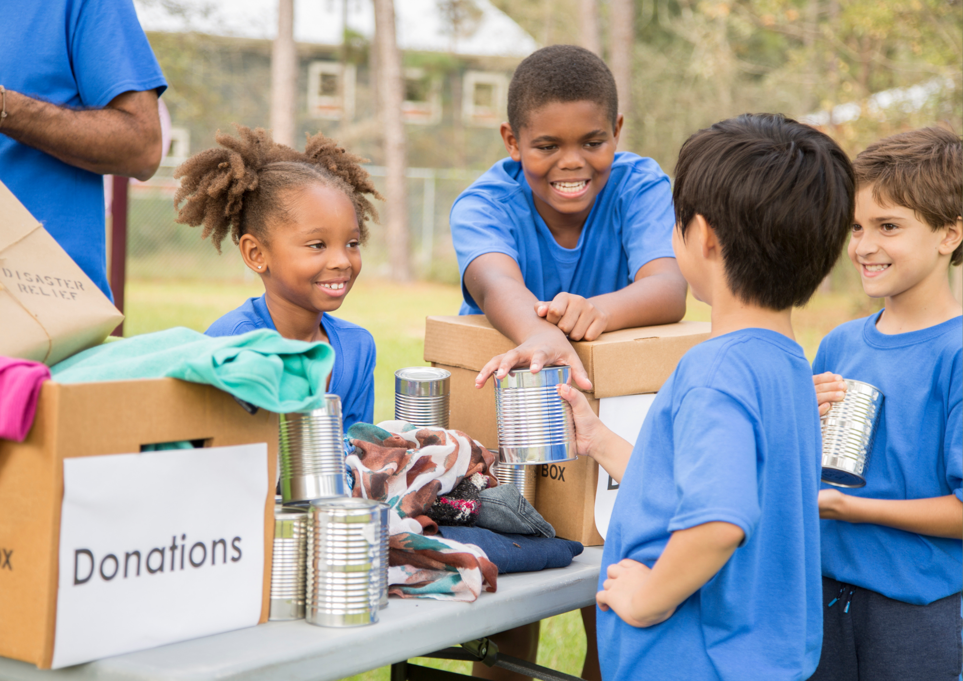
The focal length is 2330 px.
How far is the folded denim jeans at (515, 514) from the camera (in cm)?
298.7
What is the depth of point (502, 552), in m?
2.942
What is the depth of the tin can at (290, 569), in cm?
273.4
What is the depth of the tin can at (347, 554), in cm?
270.6
